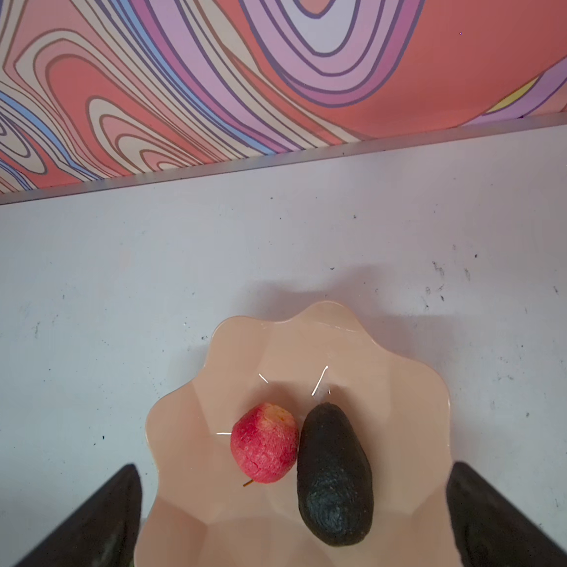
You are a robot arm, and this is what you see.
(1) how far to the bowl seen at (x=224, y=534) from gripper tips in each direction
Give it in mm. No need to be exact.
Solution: Left by 53 mm, then down by 204 mm, then forward by 99 mm
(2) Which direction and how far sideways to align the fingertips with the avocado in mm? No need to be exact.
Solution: Right by 34 mm
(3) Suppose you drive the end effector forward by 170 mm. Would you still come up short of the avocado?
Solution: No
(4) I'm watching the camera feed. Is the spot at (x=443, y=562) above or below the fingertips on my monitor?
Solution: Below
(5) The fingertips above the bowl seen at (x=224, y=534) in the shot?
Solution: Yes
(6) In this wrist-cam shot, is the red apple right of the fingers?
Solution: No
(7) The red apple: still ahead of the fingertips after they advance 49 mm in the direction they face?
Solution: Yes
